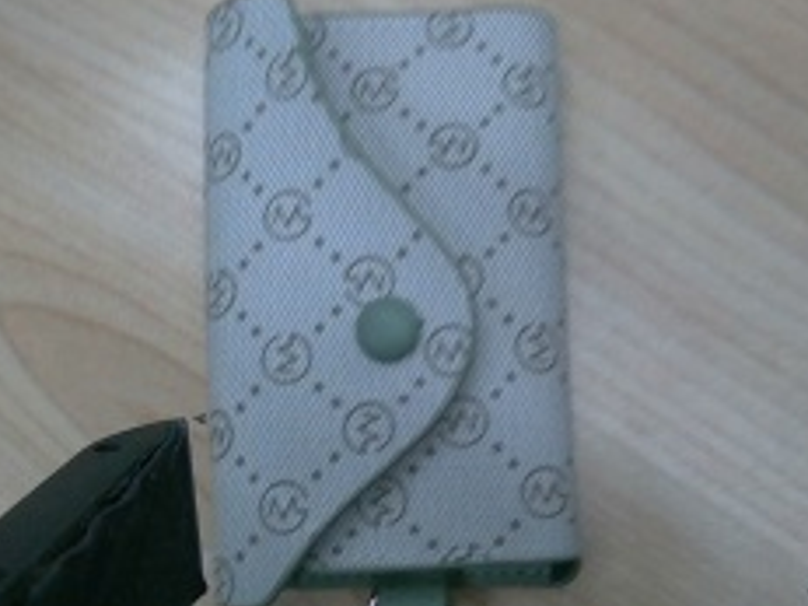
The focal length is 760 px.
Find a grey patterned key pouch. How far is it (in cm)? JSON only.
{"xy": [390, 418], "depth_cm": 12.2}
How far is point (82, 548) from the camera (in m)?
0.069
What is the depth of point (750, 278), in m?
0.148
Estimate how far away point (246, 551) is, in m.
0.122
